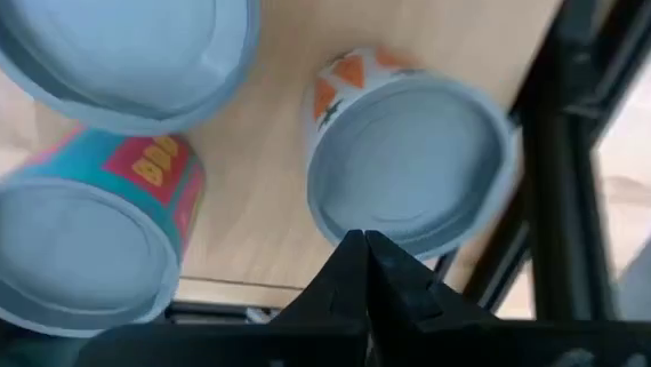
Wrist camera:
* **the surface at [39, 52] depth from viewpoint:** 8.6 centimeters
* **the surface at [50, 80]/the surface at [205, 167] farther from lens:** the surface at [205, 167]
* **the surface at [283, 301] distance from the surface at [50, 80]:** 16.0 centimeters
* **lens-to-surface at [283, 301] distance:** 21.3 centimeters
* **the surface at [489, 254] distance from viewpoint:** 26.3 centimeters
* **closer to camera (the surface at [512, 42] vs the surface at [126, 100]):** the surface at [126, 100]
